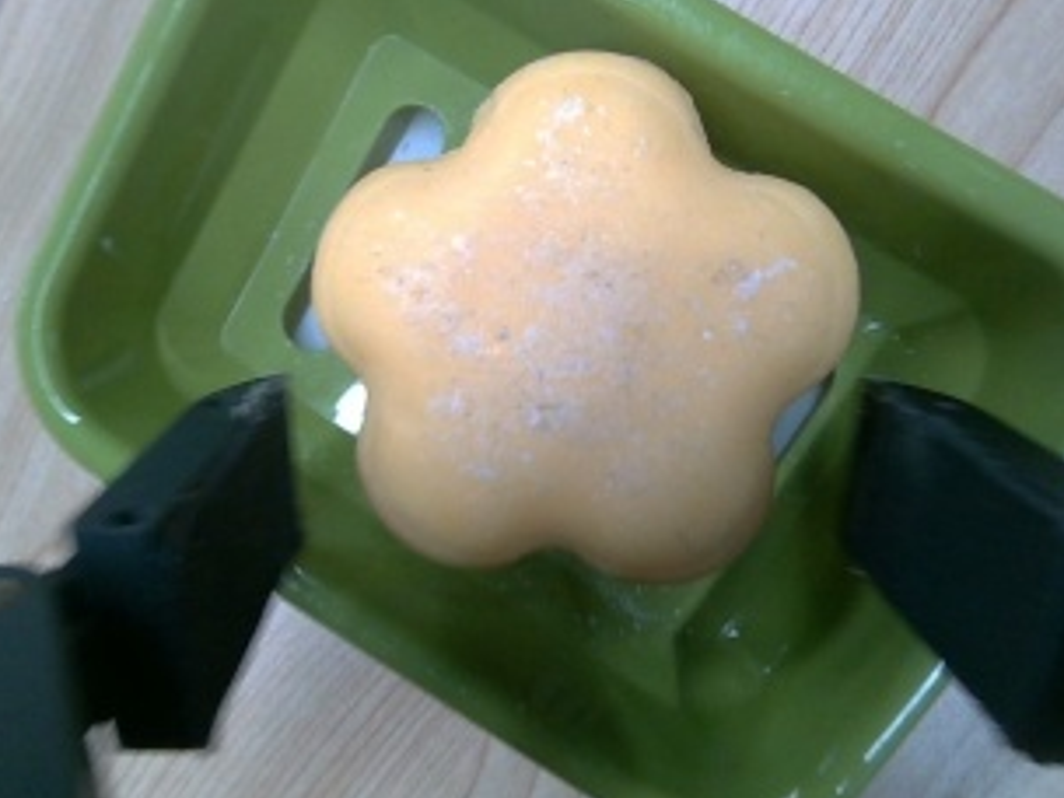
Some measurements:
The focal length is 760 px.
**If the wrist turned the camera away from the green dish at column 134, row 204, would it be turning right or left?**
right

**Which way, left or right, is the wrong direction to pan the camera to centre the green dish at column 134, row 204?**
right

